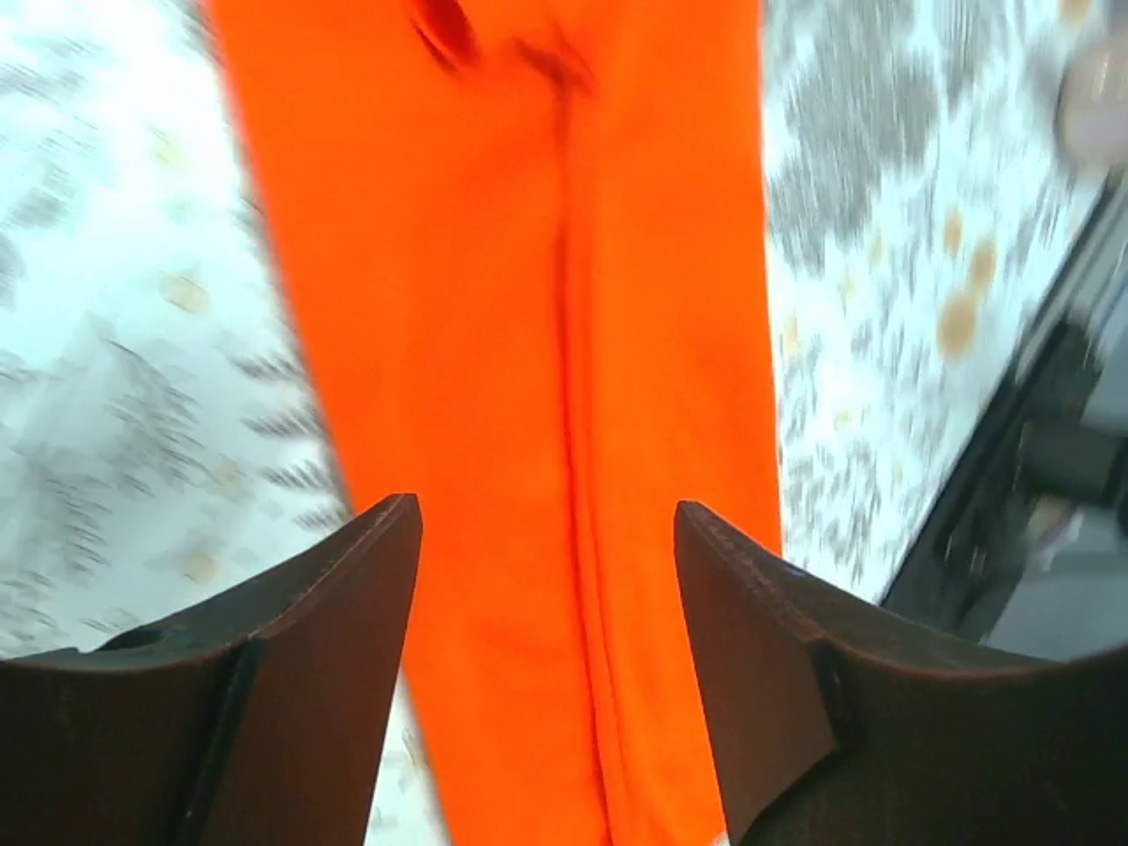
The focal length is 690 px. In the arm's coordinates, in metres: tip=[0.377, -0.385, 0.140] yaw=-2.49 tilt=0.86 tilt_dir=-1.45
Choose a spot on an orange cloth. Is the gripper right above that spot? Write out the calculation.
Orange cloth: pixel (515, 198)
Where the gripper would land: (388, 437)
Offset right in the picture: about 0.049 m
Offset up in the picture: about 0.084 m
Picture right, in the arm's axes = (cos(yaw), sin(yaw)) = (cos(-2.49), sin(-2.49)) = (-0.795, -0.606)
Picture up, in the arm's axes = (-sin(yaw), cos(yaw)) = (0.606, -0.795)
Move = offset right * picture right + offset up * picture up = 0.049 * (-0.795, -0.606) + 0.084 * (0.606, -0.795) = (0.012, -0.096) m
Target = tip + move = (0.377, -0.385) + (0.012, -0.096) = (0.389, -0.481) m
Length of the move = sqrt(0.012^2 + (-0.096)^2) = 0.097 m
Lined up (within 0.02 m)? 0.097 >= 0.02, so no
